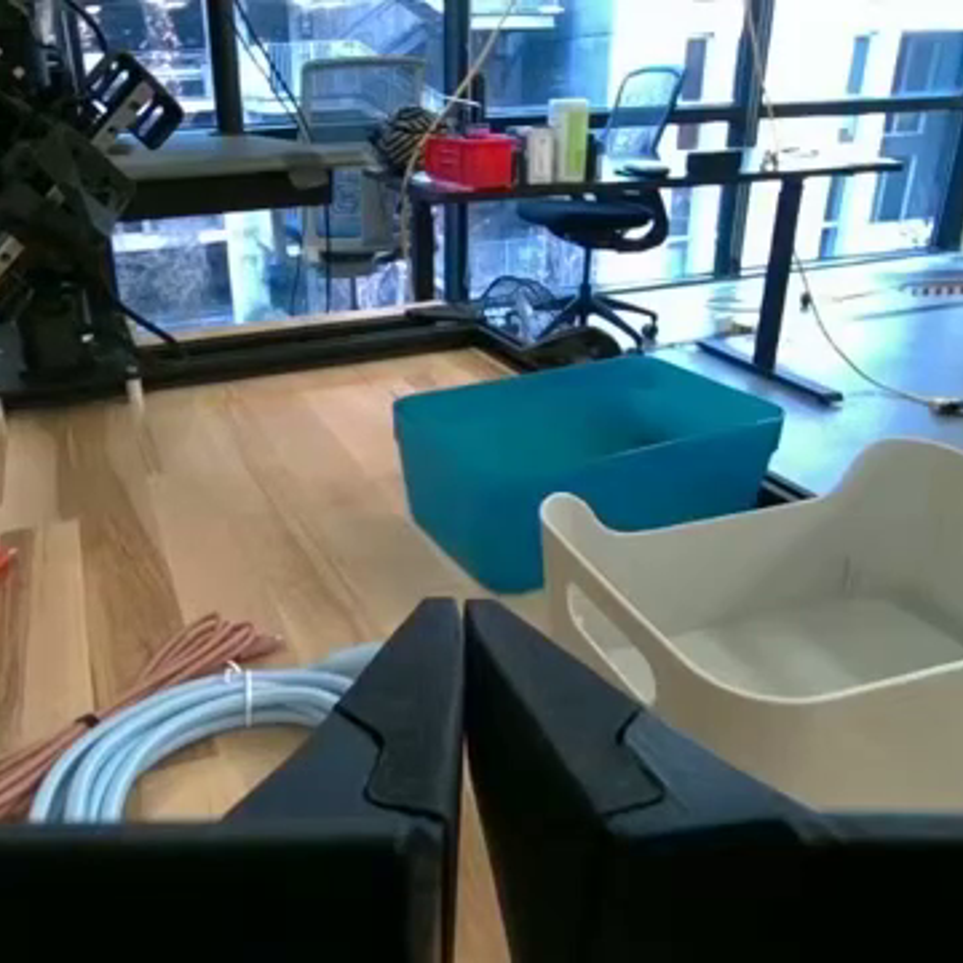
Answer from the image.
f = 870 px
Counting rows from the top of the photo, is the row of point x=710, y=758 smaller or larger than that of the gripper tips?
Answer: Larger
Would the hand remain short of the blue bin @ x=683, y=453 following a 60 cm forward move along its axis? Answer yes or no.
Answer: No
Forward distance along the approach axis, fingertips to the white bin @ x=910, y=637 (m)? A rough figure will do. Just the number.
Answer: 0.23
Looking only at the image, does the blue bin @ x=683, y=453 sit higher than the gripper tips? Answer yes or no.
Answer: Yes
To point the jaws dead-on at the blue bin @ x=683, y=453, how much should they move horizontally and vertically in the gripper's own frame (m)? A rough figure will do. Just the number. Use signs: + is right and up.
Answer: +0.13, -0.08
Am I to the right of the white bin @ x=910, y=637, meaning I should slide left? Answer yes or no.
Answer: No
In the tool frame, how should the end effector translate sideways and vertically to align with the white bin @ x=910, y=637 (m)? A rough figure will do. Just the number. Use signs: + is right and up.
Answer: +0.21, -0.14
